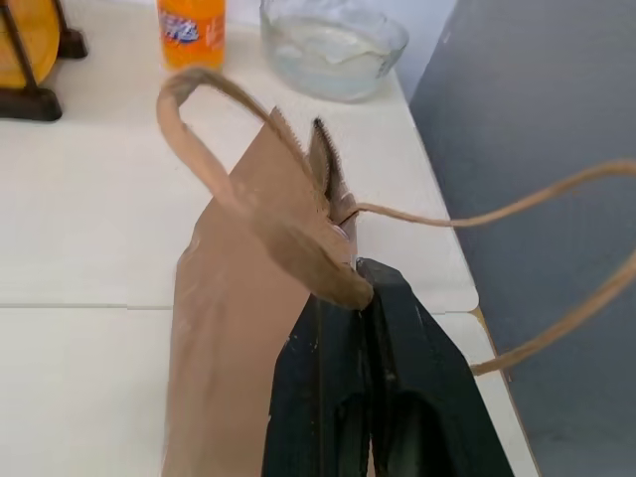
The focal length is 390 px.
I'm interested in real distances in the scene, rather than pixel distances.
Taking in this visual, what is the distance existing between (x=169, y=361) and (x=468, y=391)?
8.22 inches

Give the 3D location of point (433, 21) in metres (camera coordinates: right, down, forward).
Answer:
(0.182, -0.325, 0.584)

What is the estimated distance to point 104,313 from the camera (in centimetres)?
24.1

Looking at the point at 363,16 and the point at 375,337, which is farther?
the point at 363,16

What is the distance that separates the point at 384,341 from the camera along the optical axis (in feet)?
0.216

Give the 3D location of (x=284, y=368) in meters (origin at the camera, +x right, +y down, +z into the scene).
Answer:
(-0.005, 0.022, 0.066)

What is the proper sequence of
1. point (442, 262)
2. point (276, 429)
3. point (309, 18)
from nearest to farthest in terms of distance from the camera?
point (276, 429) → point (442, 262) → point (309, 18)

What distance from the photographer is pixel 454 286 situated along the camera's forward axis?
326 millimetres

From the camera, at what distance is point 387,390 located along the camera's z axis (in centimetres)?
6.0

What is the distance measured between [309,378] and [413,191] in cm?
34.8

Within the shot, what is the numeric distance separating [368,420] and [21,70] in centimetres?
39.5

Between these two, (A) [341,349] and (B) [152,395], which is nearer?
(A) [341,349]

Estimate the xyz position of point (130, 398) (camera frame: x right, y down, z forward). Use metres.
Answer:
(-0.101, 0.090, 0.217)

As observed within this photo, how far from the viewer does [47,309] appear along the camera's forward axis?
237mm

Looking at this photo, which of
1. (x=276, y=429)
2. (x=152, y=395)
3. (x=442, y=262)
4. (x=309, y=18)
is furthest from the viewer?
(x=309, y=18)

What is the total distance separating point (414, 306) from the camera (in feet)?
0.237

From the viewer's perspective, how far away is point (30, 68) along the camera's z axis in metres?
0.322

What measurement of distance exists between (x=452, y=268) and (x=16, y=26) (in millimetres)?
407

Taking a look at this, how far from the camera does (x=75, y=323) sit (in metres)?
0.235

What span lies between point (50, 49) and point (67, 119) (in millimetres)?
82

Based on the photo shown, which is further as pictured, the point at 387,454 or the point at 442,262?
the point at 442,262

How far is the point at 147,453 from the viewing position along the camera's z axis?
205mm

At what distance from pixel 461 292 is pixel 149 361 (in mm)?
241
